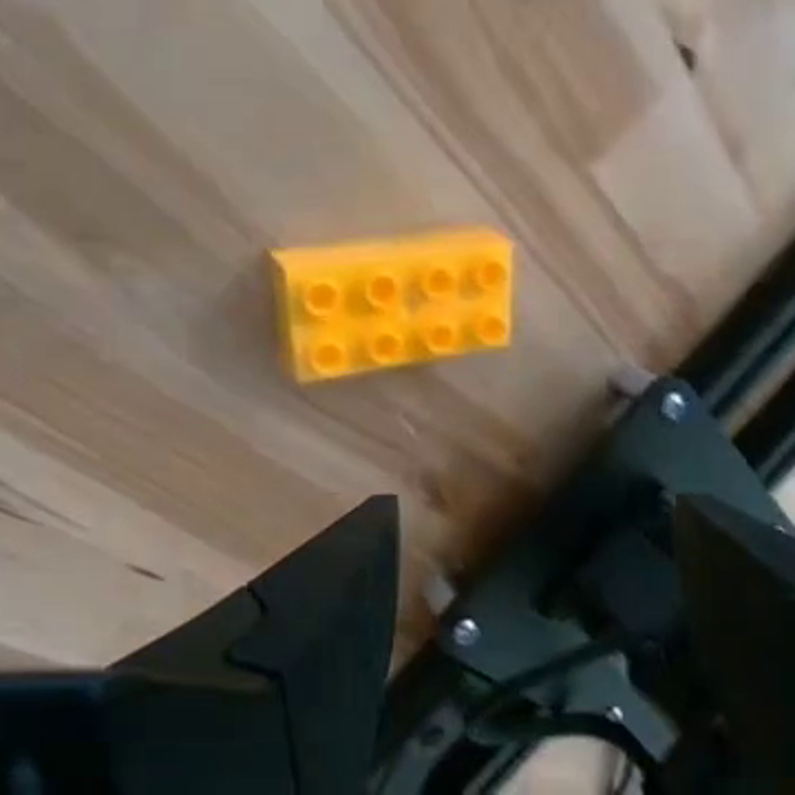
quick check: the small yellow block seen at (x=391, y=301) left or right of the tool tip left
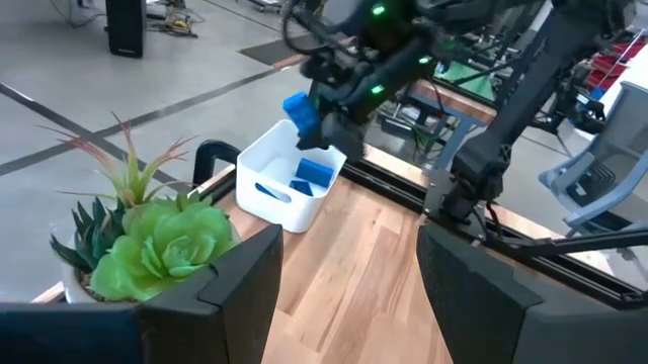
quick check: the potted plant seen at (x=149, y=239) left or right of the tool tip left
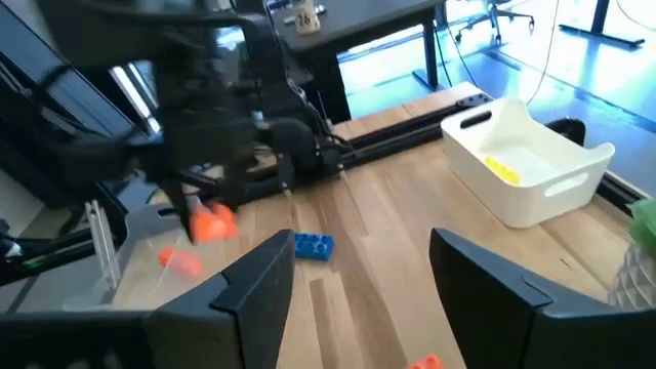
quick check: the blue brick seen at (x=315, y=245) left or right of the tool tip left
